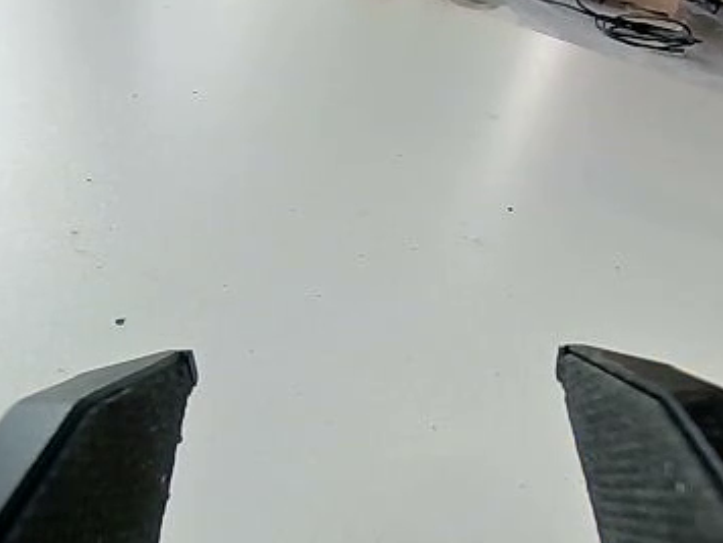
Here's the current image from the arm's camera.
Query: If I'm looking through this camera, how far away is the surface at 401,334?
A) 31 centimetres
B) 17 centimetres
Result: B)
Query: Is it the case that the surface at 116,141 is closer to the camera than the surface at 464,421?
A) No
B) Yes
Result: A)
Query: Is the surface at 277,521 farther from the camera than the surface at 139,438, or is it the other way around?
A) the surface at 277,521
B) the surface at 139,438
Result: A)
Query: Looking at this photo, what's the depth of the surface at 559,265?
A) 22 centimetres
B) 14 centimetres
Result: A)
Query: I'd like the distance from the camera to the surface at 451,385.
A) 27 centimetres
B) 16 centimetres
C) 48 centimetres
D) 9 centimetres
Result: B)
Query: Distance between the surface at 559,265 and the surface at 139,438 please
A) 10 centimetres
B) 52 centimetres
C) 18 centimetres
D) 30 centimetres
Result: C)
